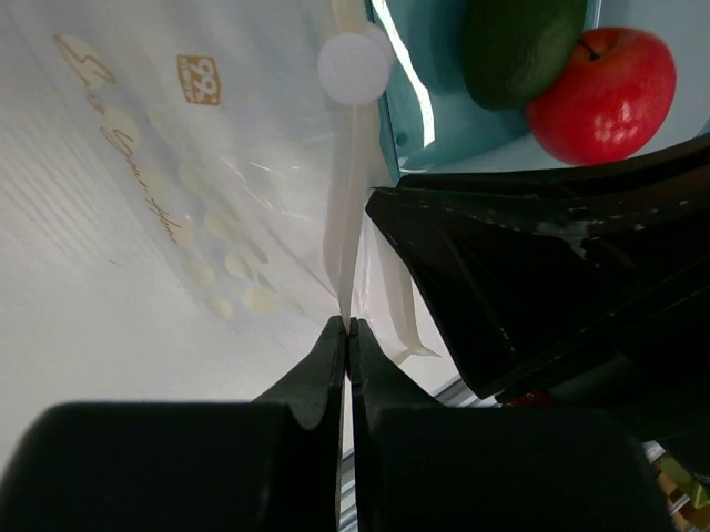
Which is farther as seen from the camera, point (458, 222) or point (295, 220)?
point (295, 220)

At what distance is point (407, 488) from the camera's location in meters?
0.031

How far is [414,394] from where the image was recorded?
0.082 m

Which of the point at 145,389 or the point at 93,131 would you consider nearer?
the point at 93,131

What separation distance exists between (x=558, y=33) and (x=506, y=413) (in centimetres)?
23.6

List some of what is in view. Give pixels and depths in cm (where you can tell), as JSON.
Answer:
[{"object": "zipper", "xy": [343, 238]}, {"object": "zip-top bag", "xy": [165, 200], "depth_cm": 22.3}, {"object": "food", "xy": [516, 45], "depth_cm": 21.4}, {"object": "red apple", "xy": [605, 94], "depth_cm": 23.4}]

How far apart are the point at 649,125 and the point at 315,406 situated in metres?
0.265

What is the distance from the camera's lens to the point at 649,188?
0.092 meters

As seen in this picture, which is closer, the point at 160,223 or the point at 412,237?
the point at 412,237

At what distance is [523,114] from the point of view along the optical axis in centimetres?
29.9

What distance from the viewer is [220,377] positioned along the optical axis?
0.964 feet

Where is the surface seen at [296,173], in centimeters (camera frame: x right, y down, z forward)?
(-3.4, -5.5, 24.6)

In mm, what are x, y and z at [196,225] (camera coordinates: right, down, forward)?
(-87, -24, 236)

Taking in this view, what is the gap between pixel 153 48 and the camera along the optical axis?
7.49 inches

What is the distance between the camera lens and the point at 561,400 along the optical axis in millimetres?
118

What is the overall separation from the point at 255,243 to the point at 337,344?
0.156 meters

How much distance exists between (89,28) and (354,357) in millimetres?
179

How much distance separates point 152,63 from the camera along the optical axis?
193 mm
